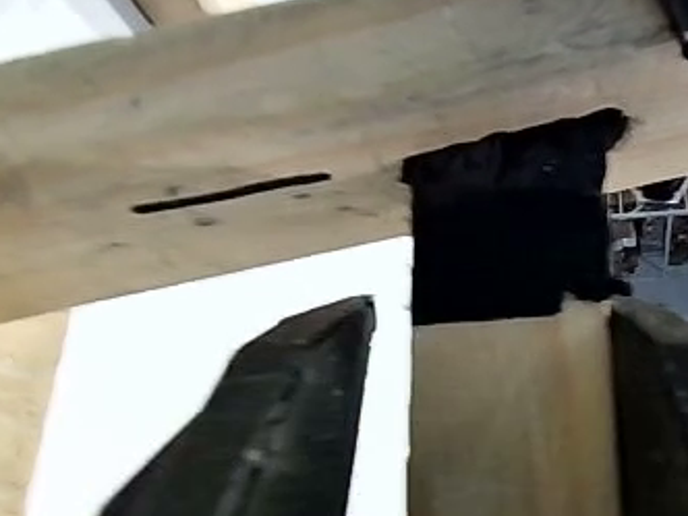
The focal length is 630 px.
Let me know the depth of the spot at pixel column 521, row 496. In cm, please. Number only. 7.7
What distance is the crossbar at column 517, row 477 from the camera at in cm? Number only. 7.7
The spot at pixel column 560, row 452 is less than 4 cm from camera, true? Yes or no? No
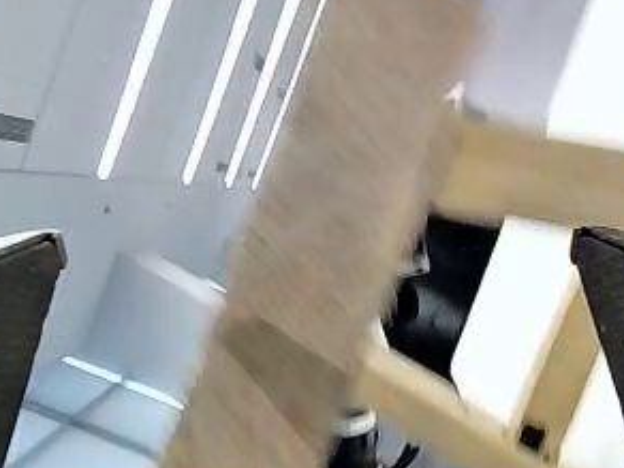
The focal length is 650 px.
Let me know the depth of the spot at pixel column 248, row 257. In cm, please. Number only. 10.3
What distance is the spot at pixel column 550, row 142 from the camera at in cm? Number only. 12.4
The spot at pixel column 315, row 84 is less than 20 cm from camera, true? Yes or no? Yes
